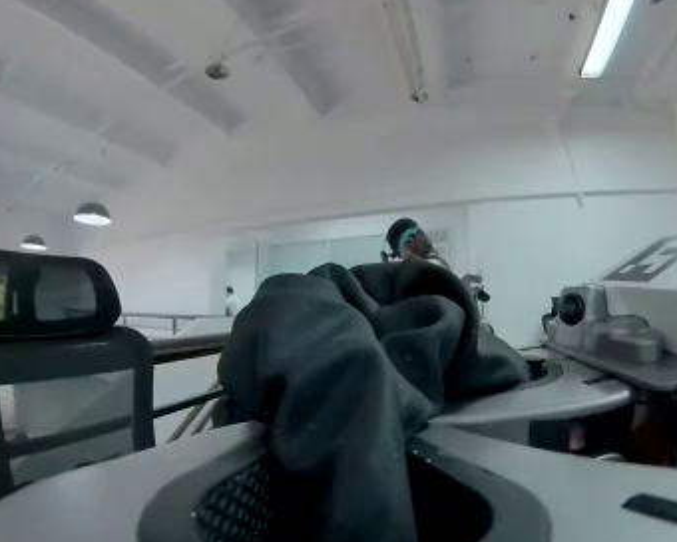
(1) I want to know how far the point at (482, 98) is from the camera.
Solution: 284.6 centimetres
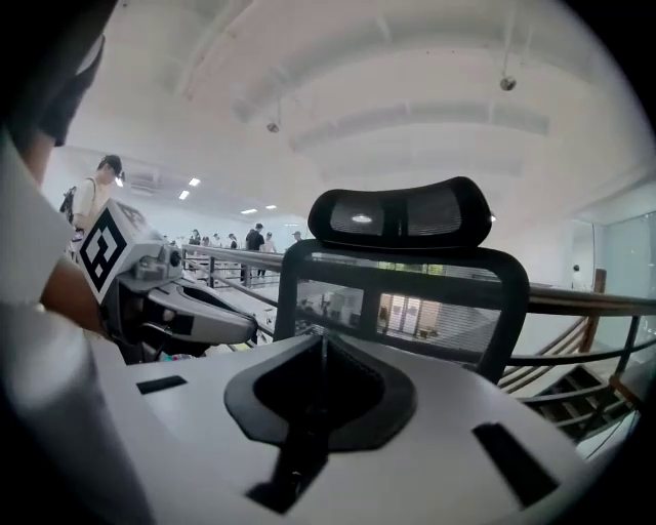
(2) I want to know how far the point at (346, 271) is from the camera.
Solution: 34.6 centimetres
